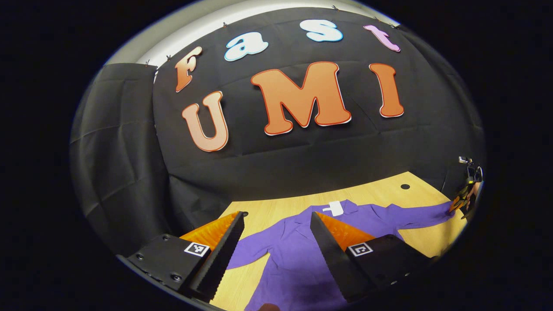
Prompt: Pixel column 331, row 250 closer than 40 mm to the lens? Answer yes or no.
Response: No

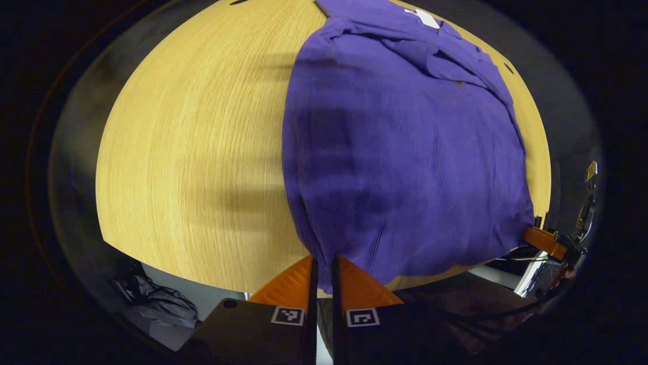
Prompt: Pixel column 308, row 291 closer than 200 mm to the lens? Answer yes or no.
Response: Yes

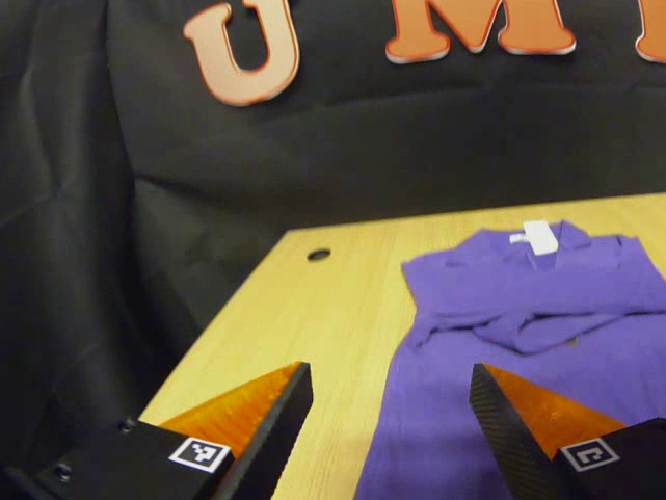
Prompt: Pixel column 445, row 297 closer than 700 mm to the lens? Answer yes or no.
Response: Yes

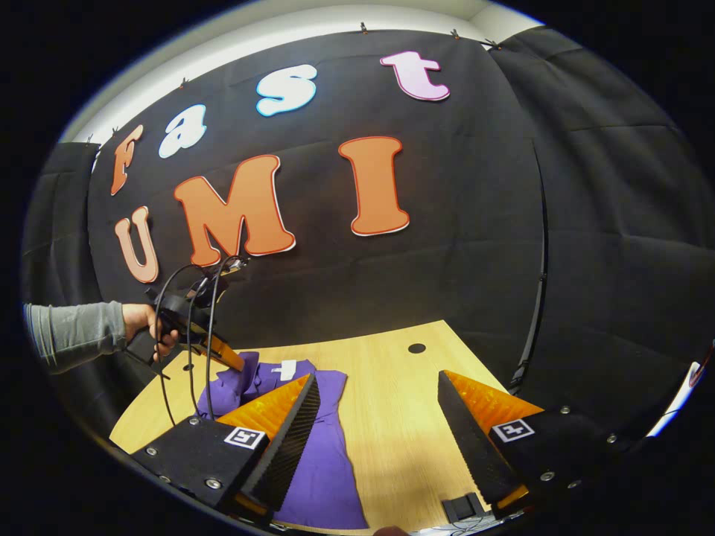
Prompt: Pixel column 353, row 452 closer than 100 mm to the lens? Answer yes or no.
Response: No

